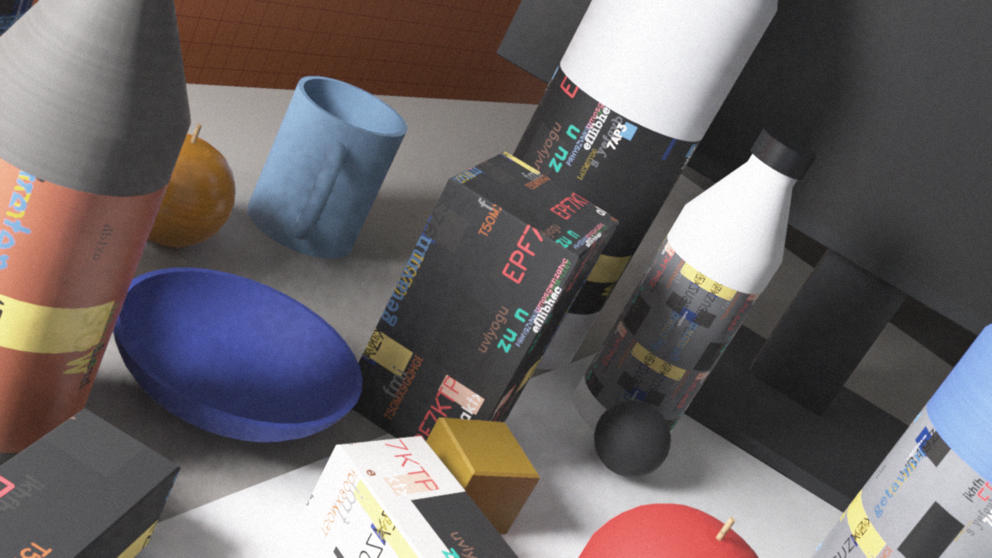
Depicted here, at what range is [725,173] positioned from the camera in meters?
0.73

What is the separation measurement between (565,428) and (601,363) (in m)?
0.04

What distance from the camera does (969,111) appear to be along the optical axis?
66.9 cm

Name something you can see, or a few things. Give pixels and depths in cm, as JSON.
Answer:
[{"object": "cube", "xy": [486, 466], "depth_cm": 48.2}, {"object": "monitor", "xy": [859, 199], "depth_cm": 70.3}]

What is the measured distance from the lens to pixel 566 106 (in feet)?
1.98

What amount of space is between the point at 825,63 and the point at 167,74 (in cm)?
45.3

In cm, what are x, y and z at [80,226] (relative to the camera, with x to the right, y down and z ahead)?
(-13.0, -1.6, 35.7)

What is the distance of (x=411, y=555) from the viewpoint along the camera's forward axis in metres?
0.42

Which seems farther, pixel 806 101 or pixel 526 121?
pixel 526 121

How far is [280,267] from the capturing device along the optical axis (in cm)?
62.3

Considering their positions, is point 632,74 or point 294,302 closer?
point 294,302

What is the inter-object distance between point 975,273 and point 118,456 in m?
0.52

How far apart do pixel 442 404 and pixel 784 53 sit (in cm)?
32.7

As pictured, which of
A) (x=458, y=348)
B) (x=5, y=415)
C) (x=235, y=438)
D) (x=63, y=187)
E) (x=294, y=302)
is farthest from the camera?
(x=294, y=302)

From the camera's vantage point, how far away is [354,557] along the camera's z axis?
439mm

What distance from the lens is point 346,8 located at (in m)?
0.95

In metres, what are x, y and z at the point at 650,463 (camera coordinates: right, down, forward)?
(0.078, 0.094, 0.580)

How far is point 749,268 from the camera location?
22.73 inches
